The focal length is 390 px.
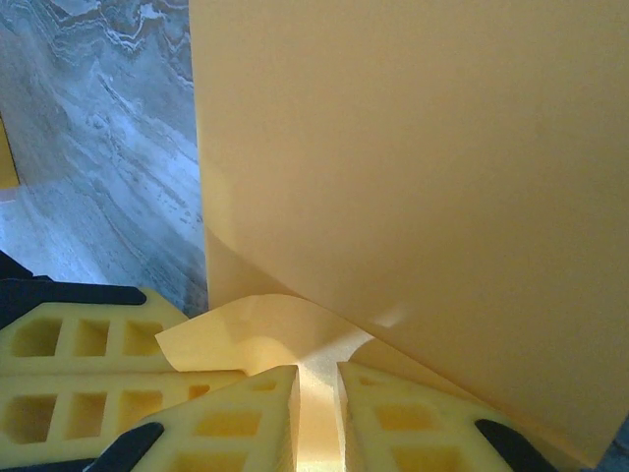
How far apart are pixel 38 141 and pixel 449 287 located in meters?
0.200

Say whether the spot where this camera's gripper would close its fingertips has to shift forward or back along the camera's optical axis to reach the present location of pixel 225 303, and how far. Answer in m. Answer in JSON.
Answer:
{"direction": "forward", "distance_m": 0.023}

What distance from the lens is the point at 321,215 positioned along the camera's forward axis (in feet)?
0.270

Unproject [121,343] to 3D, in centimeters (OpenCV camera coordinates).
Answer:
(-5.2, 2.9, 10.2)

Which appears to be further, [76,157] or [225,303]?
[76,157]

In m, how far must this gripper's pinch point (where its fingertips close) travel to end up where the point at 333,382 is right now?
0.004

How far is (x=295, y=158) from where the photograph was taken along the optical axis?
0.270 feet

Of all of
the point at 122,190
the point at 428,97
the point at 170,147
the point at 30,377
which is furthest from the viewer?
the point at 122,190

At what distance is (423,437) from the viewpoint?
59 mm

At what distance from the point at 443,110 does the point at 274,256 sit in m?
0.053

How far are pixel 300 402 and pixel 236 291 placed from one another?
3.5 cm

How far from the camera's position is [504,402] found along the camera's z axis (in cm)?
6.7

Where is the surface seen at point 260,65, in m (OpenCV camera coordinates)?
(-0.012, -0.036, 0.081)

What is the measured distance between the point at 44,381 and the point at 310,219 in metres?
0.076

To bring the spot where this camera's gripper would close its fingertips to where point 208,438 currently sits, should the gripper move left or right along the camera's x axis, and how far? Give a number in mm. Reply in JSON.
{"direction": "left", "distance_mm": 18}

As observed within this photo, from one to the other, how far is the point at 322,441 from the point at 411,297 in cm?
5.6

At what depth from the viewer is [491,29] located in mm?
53

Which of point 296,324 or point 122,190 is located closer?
point 296,324

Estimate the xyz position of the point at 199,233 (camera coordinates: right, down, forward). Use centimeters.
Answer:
(-3.5, -0.1, 11.6)

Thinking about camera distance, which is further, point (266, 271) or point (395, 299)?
point (266, 271)

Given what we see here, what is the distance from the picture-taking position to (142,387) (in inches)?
3.83

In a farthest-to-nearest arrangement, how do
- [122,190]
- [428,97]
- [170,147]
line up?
[122,190], [170,147], [428,97]

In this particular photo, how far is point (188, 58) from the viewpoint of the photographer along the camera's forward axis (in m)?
0.095

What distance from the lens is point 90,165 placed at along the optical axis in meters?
0.151

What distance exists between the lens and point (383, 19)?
0.204 ft

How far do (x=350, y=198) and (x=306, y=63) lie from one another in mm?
27

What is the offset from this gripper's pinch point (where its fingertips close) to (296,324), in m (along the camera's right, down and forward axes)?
(-0.006, -0.013, 0.003)
